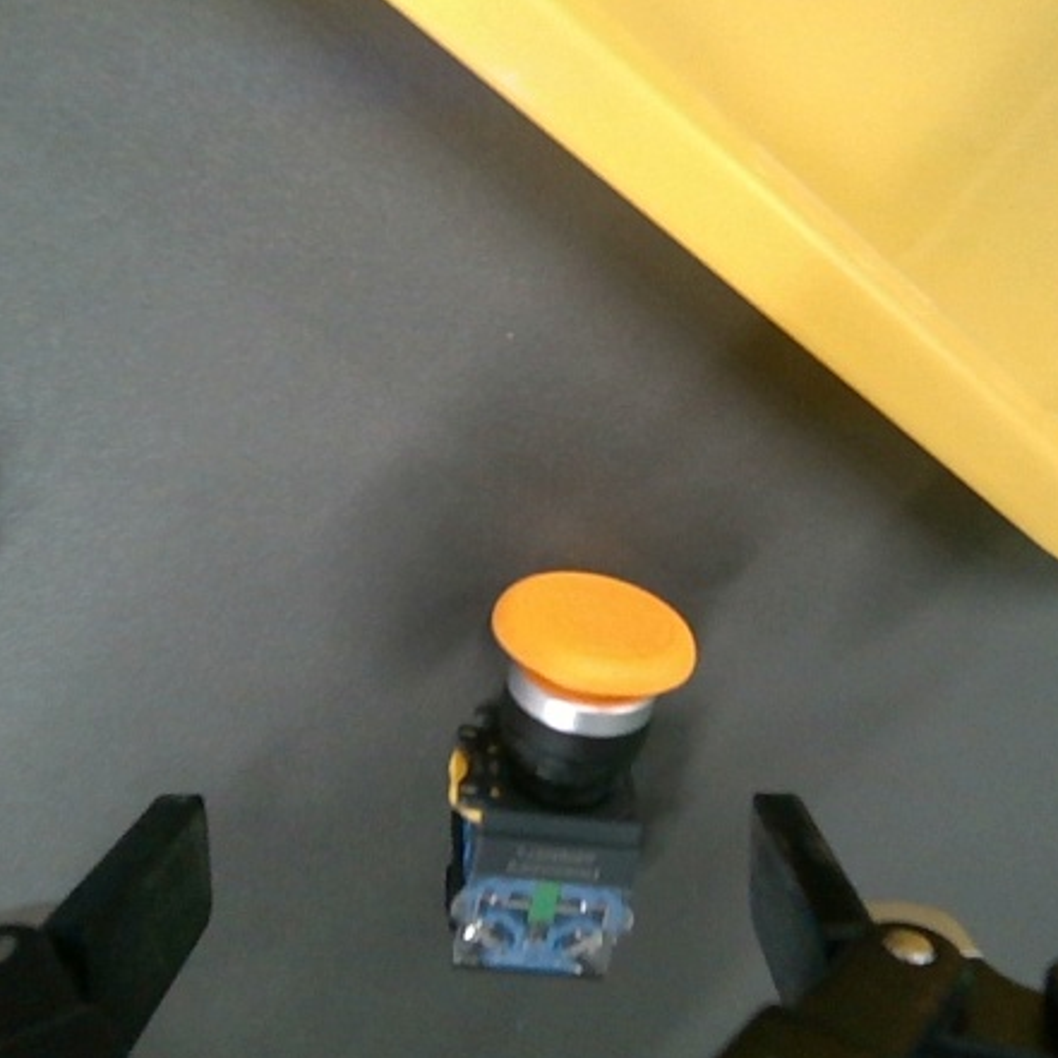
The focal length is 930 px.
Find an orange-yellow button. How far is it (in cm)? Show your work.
Position in the image: (588, 634)
Edges: (494, 626), (694, 644)
Span in pixels = sqrt((694 - 494)^2 + (644 - 626)^2) = 201 px
Real span: about 3.6 cm
Distance = focal length * real span / span in pixels = 930 * 3.6 / 201 = 16.7 cm
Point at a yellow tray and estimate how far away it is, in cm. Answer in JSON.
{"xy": [977, 149], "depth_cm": 17.3}
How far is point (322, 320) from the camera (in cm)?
17.1
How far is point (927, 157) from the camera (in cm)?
17.2
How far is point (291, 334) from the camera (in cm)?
17.1
